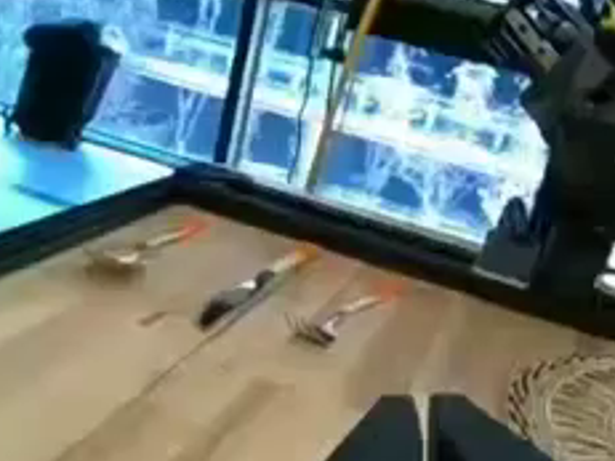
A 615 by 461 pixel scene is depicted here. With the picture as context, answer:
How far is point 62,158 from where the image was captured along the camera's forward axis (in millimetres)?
3173

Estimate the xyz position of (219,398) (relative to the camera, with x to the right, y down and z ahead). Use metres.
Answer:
(-0.048, 0.094, 0.478)

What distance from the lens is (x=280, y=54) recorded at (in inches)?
115.22

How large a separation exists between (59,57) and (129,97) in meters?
0.266

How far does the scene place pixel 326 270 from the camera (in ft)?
2.381

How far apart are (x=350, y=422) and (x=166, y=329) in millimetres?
138

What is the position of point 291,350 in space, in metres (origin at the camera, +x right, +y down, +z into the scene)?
(-0.010, 0.079, 0.560)

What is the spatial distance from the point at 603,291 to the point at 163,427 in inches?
18.23

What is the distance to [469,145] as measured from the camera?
2821 mm

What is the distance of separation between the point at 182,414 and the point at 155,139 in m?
2.785

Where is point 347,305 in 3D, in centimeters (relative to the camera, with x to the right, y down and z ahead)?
(3.1, 5.8, 66.3)

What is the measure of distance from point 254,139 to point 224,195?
2246 mm

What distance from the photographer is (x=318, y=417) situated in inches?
19.00

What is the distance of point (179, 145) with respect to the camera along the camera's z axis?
315.1 cm

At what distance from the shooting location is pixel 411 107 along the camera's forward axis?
9.394ft

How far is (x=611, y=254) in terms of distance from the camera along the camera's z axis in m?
0.726

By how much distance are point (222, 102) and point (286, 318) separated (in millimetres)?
2521

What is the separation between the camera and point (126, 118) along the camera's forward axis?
3.167m
